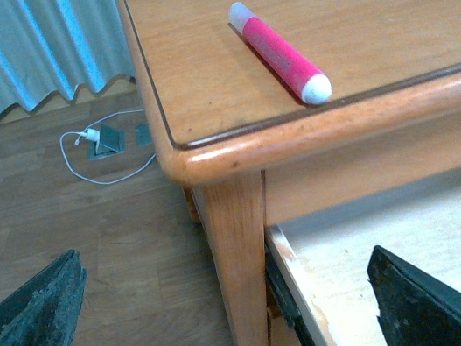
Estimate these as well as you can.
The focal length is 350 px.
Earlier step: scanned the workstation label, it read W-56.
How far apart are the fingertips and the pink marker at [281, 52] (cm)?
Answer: Estimated at 14.3 cm.
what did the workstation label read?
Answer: It read W-56.
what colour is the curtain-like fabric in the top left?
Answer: It's light blue.
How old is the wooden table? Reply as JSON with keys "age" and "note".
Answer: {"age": null, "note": "can't tell the table's age from a photo"}
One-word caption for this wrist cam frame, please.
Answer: Tabletop
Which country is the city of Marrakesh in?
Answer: Morocco
